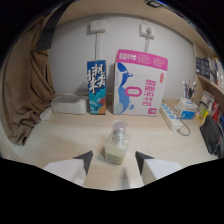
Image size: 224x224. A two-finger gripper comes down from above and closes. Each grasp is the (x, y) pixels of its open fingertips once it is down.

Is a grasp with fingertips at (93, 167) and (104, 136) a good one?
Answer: No

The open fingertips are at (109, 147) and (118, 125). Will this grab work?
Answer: Yes

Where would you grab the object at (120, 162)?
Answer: [[106, 134], [130, 139]]

